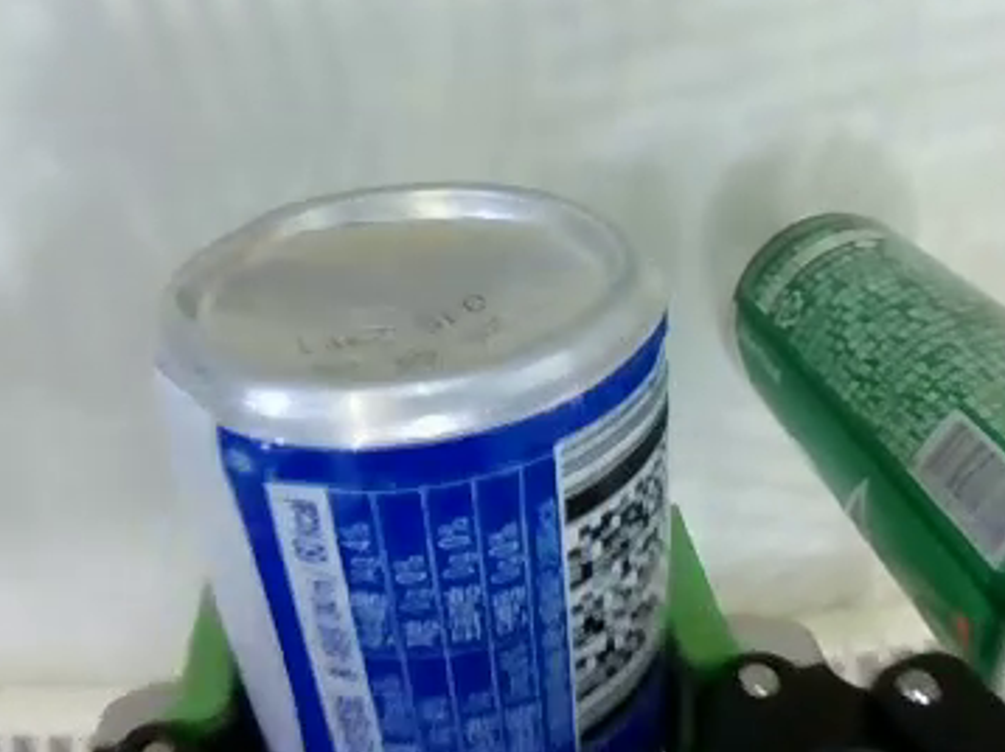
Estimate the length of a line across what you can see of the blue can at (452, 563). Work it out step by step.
Actual size ≈ 4.9 cm
Opposite edges: (213, 577), (670, 552)
Size in the image = √((670 − 213)² + (577 − 552)²) = 458 px
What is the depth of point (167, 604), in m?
0.257
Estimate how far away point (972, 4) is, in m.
0.220
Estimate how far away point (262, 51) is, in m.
0.208
